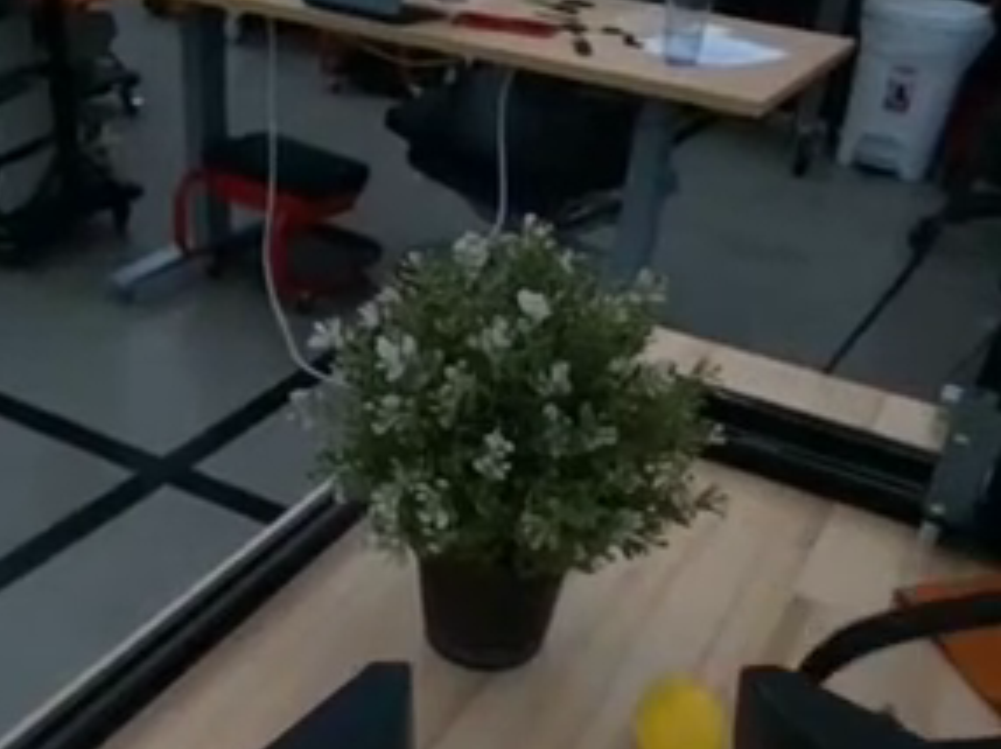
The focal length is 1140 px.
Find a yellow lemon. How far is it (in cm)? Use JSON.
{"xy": [684, 715], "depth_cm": 53.0}
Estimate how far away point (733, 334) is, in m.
3.182
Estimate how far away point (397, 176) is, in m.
3.697
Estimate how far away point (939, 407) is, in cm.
86.8
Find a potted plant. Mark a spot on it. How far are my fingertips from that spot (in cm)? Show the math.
Where the fingertips would meet: at (582, 726), depth ≈ 11.0 cm
Potted plant: at (512, 432), depth ≈ 47.7 cm
Forward = object depth - fingertip depth = 47.7 - 11.0 = 36.7 cm
Right of the fingertips ≈ 0.5 cm
Down from the fingertips ≈ -6.0 cm
Total distance = sqrt(forward^2 + right^2 + down^2) = sqrt(36.7^2 + 0.5^2 + (-6.0)^2) = 37.2 cm
